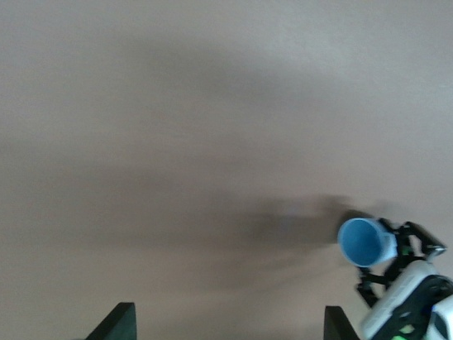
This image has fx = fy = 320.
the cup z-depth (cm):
52
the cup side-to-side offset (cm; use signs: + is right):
20
